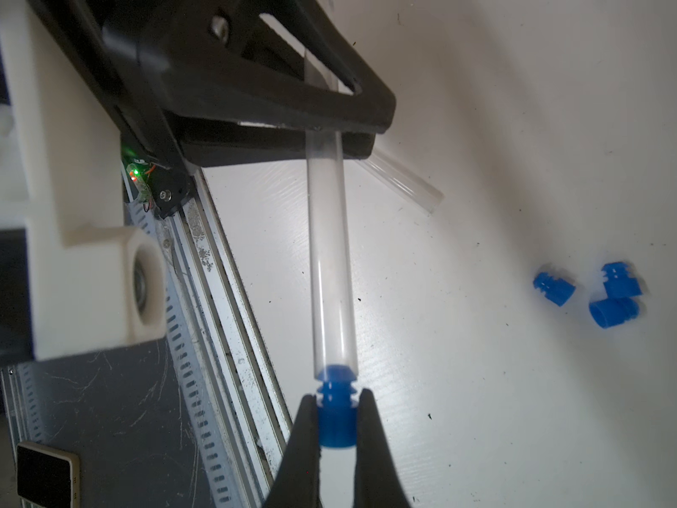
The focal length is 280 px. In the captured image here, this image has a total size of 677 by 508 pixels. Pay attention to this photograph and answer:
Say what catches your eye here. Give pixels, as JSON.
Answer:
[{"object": "clear tube", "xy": [331, 263]}]

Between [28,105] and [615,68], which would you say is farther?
[615,68]

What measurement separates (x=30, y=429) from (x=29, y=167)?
67.4cm

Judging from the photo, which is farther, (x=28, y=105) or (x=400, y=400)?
(x=400, y=400)

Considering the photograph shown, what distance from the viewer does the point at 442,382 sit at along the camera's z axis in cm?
23.2

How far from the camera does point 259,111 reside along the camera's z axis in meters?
0.095

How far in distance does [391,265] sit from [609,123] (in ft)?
0.559

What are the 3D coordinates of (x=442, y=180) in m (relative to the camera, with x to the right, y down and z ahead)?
(0.084, -0.055, 0.232)

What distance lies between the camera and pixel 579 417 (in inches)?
7.89

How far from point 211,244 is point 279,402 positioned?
17.8 centimetres

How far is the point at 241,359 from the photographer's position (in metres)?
0.306

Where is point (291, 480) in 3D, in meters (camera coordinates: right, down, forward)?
(-0.010, 0.046, 0.063)

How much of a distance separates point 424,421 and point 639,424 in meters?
0.133

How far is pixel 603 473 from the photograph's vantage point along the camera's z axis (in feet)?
0.643

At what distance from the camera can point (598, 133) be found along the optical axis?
0.643 ft

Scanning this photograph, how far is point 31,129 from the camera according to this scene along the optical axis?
0.213 feet

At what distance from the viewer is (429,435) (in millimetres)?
236
